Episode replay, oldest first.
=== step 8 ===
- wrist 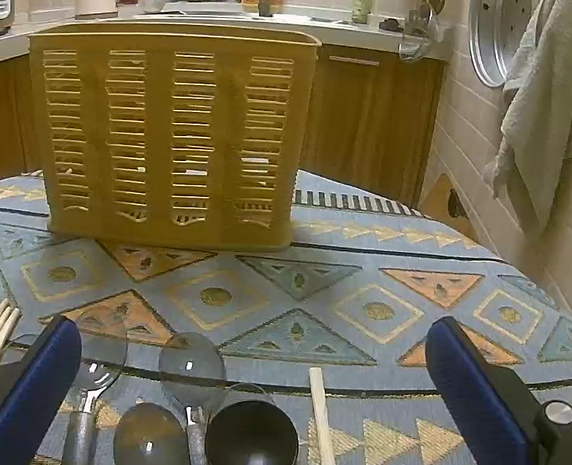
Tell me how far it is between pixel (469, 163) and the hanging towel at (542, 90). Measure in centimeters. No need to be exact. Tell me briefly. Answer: About 46 cm apart.
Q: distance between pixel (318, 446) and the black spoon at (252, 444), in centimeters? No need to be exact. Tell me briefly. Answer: 3 cm or so.
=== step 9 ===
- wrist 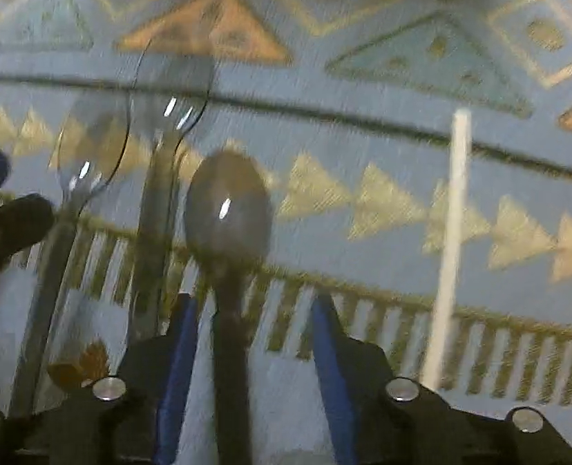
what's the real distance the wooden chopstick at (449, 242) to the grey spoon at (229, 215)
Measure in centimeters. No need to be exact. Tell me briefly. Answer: Estimated: 8 cm.
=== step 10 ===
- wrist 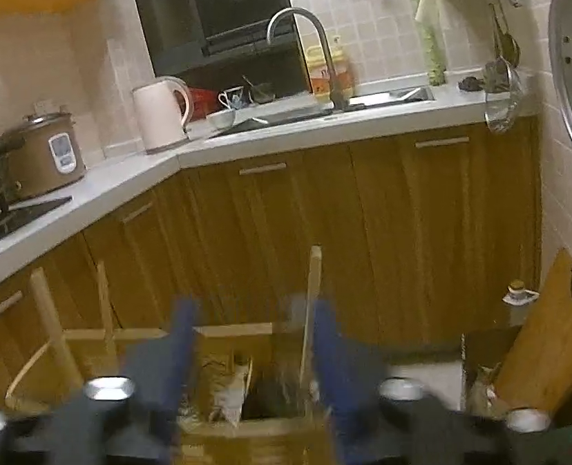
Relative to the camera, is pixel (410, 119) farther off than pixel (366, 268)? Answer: No
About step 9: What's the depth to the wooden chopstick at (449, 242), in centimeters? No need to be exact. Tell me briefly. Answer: Close to 15 cm.
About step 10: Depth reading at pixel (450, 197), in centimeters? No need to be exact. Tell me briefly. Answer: 109 cm or so.
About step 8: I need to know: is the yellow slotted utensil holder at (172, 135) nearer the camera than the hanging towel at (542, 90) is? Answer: Yes
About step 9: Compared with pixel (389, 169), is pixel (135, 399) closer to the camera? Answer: Yes
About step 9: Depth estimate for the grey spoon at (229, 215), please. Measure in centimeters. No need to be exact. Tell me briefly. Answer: 16 cm.
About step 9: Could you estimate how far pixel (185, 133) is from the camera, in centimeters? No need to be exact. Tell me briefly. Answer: About 17 cm.
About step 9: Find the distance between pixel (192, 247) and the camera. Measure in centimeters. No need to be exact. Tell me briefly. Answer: The depth is 16 cm.
